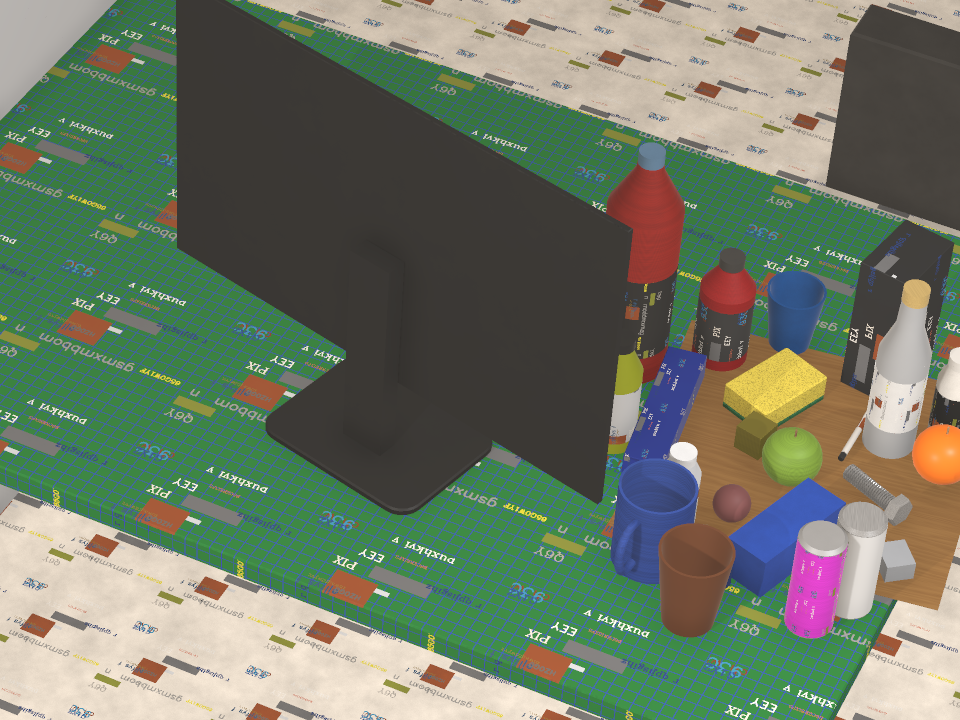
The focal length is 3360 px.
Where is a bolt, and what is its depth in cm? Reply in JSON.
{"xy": [879, 495], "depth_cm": 374.1}
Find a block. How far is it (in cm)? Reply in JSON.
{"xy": [779, 535], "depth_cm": 364.0}
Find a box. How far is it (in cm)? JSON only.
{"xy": [666, 406], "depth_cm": 381.1}
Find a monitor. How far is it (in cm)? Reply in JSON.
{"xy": [397, 267], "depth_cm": 358.6}
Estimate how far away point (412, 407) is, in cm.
382.1
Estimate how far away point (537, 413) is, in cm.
357.7
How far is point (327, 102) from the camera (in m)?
3.543
